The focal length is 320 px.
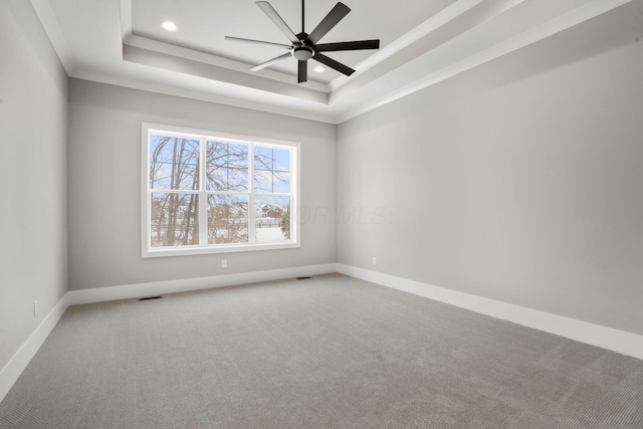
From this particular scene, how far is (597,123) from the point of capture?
2693 mm

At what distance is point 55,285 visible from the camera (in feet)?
10.7

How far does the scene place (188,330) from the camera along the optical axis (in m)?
3.05

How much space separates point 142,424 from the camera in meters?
1.68

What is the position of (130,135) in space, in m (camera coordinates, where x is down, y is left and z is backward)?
(-1.04, 2.51, -4.16)

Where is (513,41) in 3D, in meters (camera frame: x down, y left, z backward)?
(-1.75, -1.95, -3.21)

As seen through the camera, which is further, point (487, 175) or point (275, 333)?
point (487, 175)

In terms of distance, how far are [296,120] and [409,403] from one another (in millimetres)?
4652

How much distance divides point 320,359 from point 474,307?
2.11 metres

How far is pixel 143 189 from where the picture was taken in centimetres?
424

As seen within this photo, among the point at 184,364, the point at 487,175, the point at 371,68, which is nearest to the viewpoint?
the point at 184,364

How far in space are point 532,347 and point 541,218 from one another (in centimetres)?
120

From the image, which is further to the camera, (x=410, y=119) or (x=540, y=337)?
(x=410, y=119)

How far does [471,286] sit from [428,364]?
165cm

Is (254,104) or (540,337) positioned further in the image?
(254,104)

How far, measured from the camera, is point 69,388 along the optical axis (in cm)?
203

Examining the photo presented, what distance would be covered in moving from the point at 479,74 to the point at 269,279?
13.3ft

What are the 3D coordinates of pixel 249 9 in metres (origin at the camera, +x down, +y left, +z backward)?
(-2.04, 0.72, -3.16)

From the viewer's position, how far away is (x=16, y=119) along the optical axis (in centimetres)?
223

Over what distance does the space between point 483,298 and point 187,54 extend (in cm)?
460

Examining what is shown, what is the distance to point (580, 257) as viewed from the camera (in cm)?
280

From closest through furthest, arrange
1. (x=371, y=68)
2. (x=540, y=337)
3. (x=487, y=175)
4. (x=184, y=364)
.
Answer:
(x=184, y=364)
(x=540, y=337)
(x=487, y=175)
(x=371, y=68)

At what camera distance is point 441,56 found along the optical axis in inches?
140
